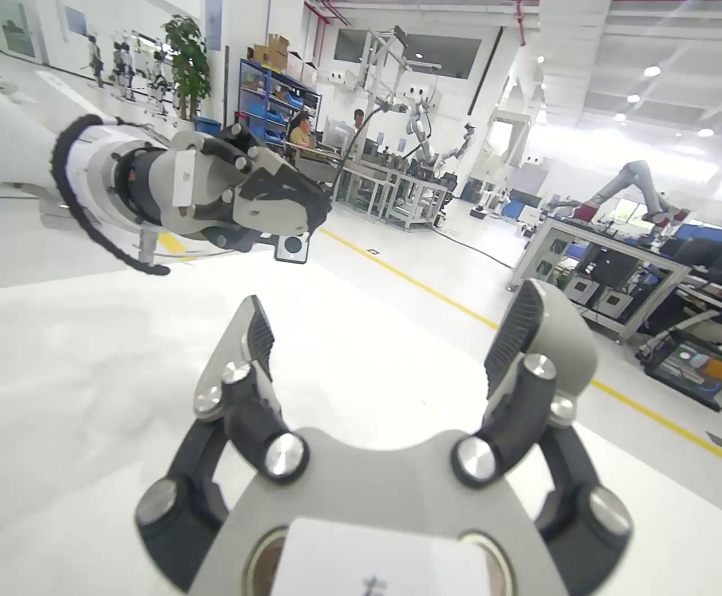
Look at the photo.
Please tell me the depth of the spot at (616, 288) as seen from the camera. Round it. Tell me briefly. Maybe 9 ft.
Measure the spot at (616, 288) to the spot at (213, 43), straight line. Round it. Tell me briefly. The distance is about 22 ft.
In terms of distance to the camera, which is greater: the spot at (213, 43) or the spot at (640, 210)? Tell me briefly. the spot at (213, 43)
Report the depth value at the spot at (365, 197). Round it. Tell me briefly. Somewhere near 14 ft.
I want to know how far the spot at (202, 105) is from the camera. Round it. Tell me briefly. That's 15 ft.
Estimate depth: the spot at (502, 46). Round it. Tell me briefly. The depth is 17 ft.
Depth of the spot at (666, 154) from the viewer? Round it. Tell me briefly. Approximately 15 ft.
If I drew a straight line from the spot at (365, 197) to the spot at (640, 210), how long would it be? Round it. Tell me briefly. approx 13 ft
